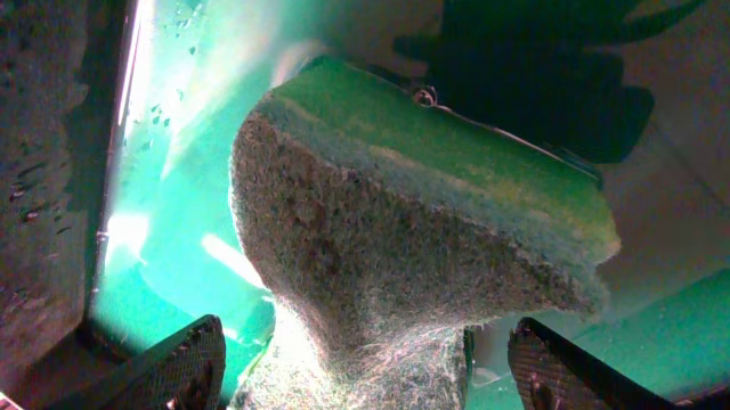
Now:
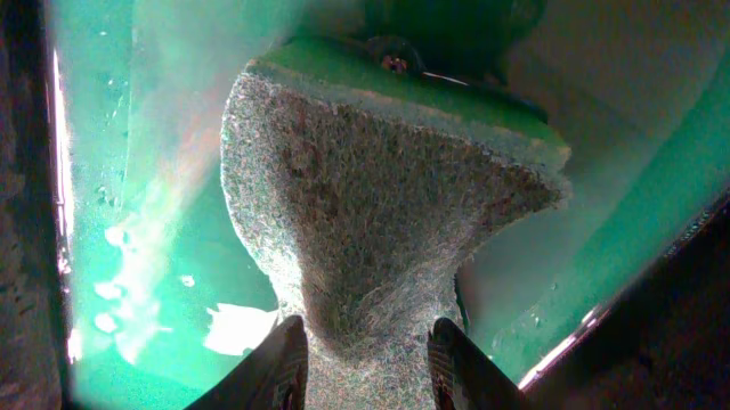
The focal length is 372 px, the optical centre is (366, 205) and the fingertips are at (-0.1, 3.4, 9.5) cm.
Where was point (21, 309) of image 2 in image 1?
[59, 228]
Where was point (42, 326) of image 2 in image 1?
[77, 246]
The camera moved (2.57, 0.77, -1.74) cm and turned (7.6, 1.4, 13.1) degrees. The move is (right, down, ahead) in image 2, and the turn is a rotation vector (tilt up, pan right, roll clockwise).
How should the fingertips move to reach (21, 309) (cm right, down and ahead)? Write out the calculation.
In image 1: (59, 228)
Lens distortion: small
Corrected for the turn = (59, 228) rotated by (-7.6, -1.4, -13.1) degrees = (54, 353)
Parallax in y = 353 - 309 = 44 px
Pixels from centre = 353 - 205 = 148 px
Depth = (focal length * move down - pixels from centre * move ahead) / parallax = (372 * 0.77 - 148 * (-1.74)) / 44 = (286.44 - (-257.52)) / 44 = 543.96 / 44 = 12.4 cm
Right of the camera: about -11.7 cm
Down from the camera: about 3.5 cm
Offset = (right, down, depth) - fingertips = (-11.7, 3.5, 12.4) - (-0.1, 3.4, 9.5) = (-11.6, 0.1, 2.9) cm
Would the fingertips close on that exact spot? no
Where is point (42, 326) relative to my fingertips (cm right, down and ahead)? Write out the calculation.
In image 1: (77, 246)
Lens distortion: small
Corrected for the turn = (77, 246) rotated by (-7.6, -1.4, -13.1) degrees = (75, 368)
Parallax in y = 368 - 326 = 42 px
Pixels from centre = 368 - 205 = 163 px
Depth = (focal length * move down - pixels from centre * move ahead) / parallax = (372 * 0.77 - 163 * (-1.74)) / 42 = (286.44 - (-283.62)) / 42 = 570.06 / 42 = 13.6 cm
Right of the camera: about -12.0 cm
Down from the camera: about 4.5 cm
Offset = (right, down, depth) - fingertips = (-12.0, 4.5, 13.6) - (-0.1, 3.4, 9.5) = (-11.9, 1.1, 4.1) cm
Would the fingertips close on that exact spot? no
